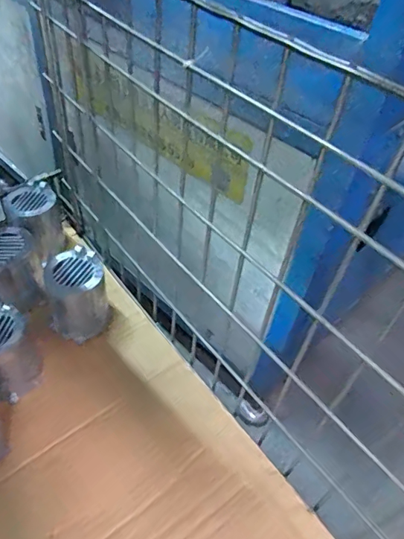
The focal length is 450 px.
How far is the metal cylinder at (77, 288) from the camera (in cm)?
69.0
